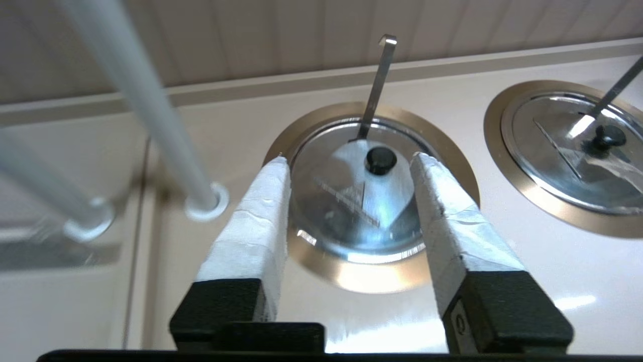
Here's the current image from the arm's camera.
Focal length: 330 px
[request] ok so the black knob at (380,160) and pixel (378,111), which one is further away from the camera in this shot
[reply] pixel (378,111)
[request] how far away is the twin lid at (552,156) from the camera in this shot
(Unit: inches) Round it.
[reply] 19
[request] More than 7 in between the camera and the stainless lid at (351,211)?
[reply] Yes.
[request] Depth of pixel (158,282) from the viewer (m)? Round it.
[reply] 0.38
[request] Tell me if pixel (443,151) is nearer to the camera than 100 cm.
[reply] Yes.
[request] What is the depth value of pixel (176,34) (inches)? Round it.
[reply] 19
